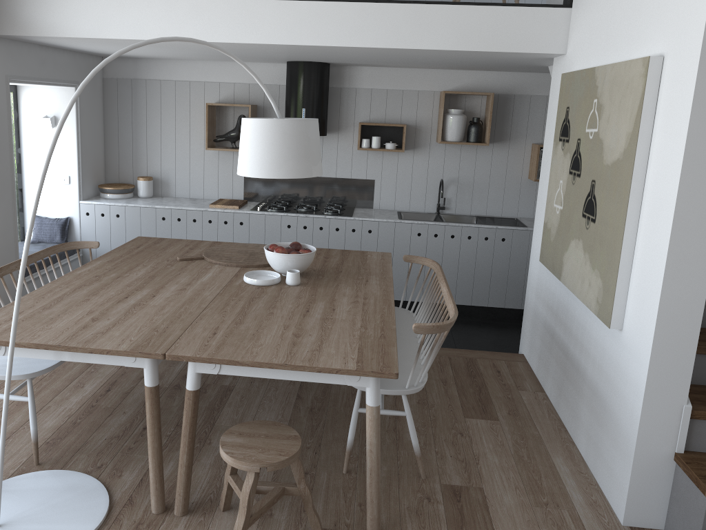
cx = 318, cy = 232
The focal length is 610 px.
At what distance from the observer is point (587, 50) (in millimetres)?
3572

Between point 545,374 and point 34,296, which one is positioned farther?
point 545,374

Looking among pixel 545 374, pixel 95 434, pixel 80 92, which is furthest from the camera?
pixel 545 374

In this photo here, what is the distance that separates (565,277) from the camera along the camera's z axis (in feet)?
11.6

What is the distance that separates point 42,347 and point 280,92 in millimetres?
4116

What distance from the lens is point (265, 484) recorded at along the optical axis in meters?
2.49

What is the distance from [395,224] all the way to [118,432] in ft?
12.0

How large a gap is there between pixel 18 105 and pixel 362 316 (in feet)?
14.7

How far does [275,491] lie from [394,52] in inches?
121

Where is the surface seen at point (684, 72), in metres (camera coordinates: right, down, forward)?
(1.44, -0.63, 2.39)

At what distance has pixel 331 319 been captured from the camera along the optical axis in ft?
9.62

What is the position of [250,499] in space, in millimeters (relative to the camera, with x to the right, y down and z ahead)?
(-247, 994, 2270)

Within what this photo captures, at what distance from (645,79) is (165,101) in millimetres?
4726

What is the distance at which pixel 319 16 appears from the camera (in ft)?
13.4

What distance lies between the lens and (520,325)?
560 cm

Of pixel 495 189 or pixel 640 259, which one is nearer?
pixel 640 259

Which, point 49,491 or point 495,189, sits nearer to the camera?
point 49,491

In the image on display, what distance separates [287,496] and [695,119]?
2.32 m

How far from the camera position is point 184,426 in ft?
8.41

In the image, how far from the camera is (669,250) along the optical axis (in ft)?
7.98

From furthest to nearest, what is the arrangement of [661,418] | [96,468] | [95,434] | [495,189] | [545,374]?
[495,189]
[545,374]
[95,434]
[96,468]
[661,418]

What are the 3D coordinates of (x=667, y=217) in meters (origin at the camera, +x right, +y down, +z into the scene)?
(1.41, -0.06, 2.45)

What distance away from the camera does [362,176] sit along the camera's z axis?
20.2 feet
